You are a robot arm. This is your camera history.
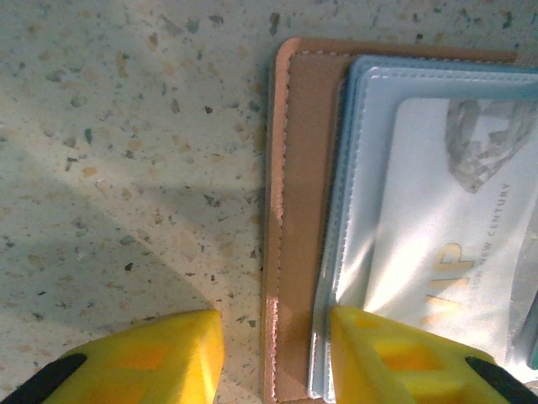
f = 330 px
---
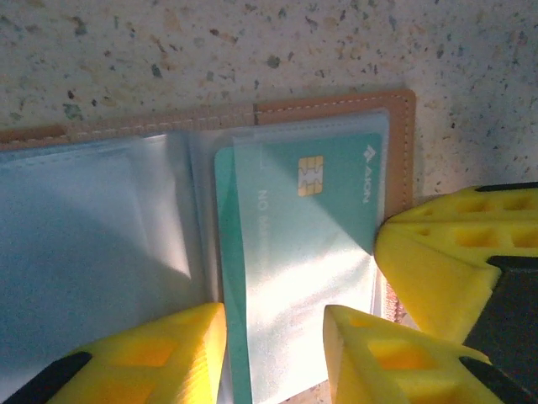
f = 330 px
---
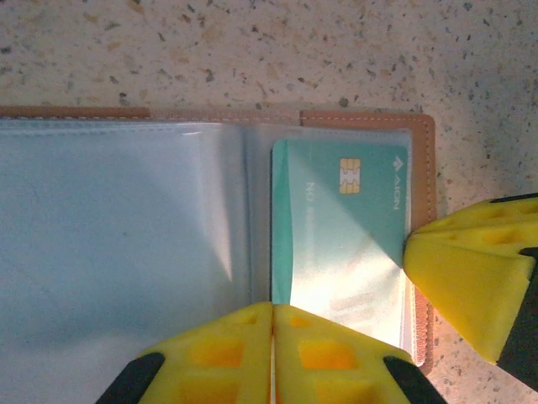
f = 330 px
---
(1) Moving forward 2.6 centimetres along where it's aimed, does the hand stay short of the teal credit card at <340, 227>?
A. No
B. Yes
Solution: A
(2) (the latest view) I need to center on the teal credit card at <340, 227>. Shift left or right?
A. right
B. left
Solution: A
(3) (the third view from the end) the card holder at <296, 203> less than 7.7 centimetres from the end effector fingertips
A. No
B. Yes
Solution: B
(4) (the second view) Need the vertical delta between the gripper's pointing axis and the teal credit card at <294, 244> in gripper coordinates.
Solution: Up by 1.6 centimetres.
